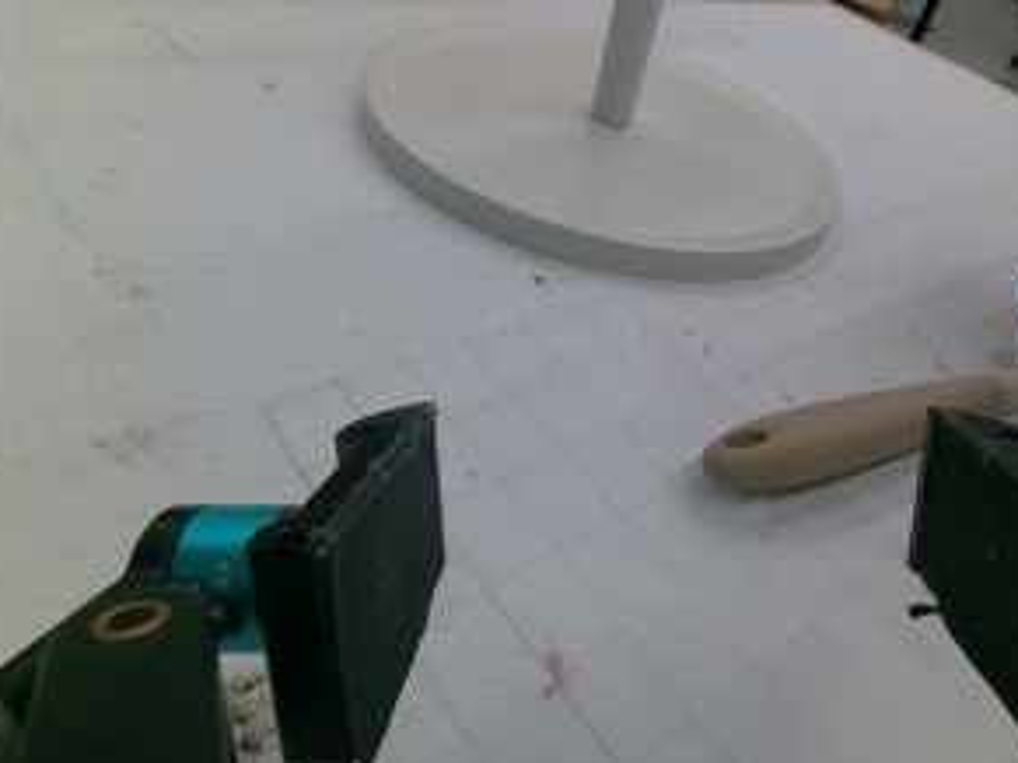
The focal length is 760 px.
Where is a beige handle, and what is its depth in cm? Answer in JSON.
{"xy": [799, 446], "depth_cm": 19.9}
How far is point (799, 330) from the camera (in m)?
0.265
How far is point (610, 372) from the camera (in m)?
0.225
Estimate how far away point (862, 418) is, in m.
0.211
